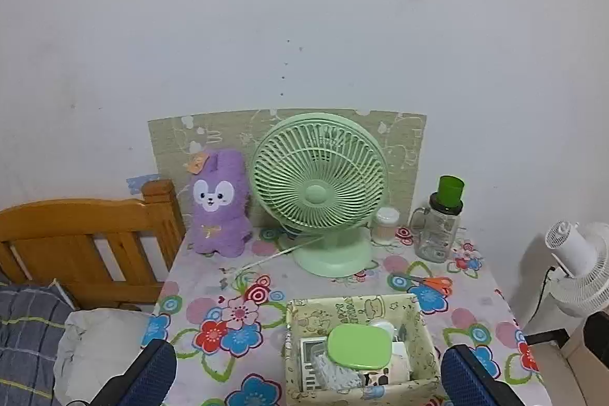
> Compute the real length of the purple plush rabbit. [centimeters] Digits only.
21.6
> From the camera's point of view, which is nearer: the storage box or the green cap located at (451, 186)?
storage box
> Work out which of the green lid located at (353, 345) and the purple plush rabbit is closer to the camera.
green lid
